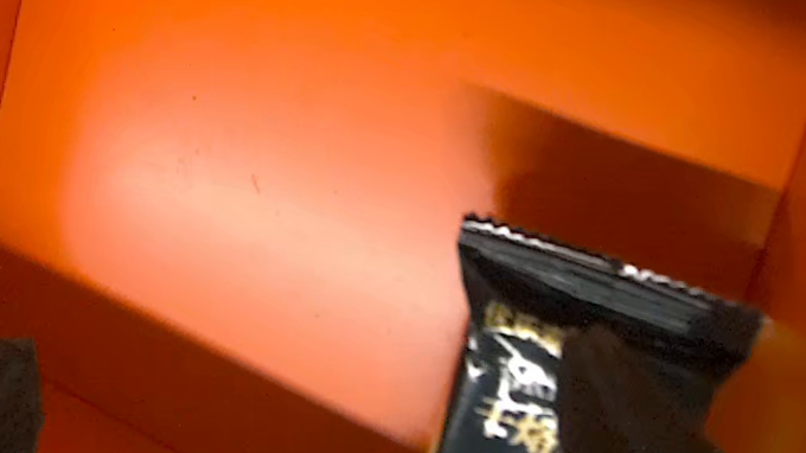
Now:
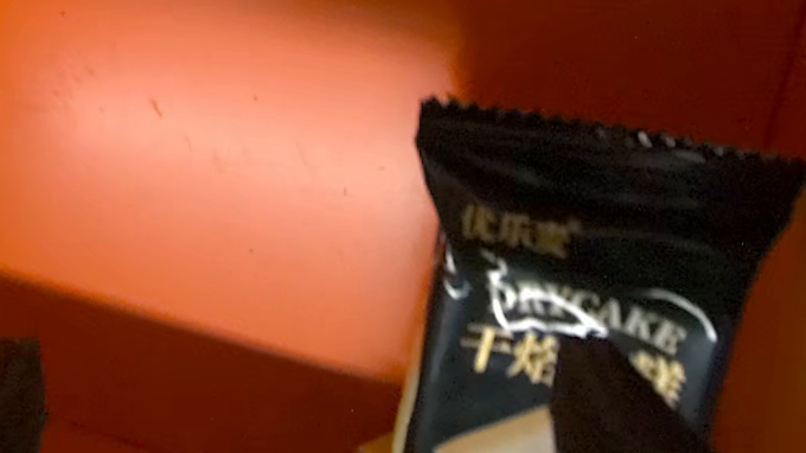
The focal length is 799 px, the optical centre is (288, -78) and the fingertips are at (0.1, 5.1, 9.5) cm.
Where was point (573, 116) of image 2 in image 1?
[582, 245]
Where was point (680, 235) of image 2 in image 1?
[658, 353]
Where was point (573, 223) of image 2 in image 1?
[572, 328]
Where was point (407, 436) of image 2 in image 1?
out of view
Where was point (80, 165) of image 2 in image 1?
[189, 221]
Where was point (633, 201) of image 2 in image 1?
[621, 317]
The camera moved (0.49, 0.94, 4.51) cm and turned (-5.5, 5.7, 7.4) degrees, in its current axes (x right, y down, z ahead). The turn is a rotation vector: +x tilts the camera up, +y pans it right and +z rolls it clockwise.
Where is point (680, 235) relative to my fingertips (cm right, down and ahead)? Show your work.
Match in image 1: (658, 353)
Lens distortion: small
Corrected for the turn = (658, 353) rotated by (5.5, -5.7, -7.4) degrees = (595, 202)
Shift in x = 595 - 680 = -85 px
Pixels from centre = 595 - 288 = 307 px
Depth = (focal length × move right - pixels from centre × move ahead) / shift = (799 × 0.49 - 307 × 4.51) / (-85) = (391.51 - 1384.57) / (-85) = -993.06 / (-85) = 11.7 cm
Right of the camera ≈ 5.7 cm
Down from the camera ≈ 4.2 cm
From the fingertips = (right, down, depth) - fingertips = (5.7, 4.2, 11.7) - (0.1, 5.1, 9.5) = (5.6, -0.9, 2.2) cm
Would closing now pinch that exact spot? no
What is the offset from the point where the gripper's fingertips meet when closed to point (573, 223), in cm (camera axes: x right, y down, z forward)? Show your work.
Match in image 1: (572, 328)
Lens distortion: small
Corrected for the turn = (572, 328) rotated by (5.5, -5.7, -7.4) degrees = (517, 193)
Shift in x = 517 - 573 = -56 px
Pixels from centre = 517 - 288 = 229 px
Depth = (focal length × move right - pixels from centre × move ahead) / shift = (799 × 0.49 - 229 × 4.51) / (-56) = (391.51 - 1032.79) / (-56) = -641.28 / (-56) = 11.5 cm
Right of the camera ≈ 4.1 cm
Down from the camera ≈ 4.0 cm
From the fingertips = (right, down, depth) - fingertips = (4.1, 4.0, 11.5) - (0.1, 5.1, 9.5) = (4.0, -1.1, 2.0) cm
Would closing now pinch that exact spot? no
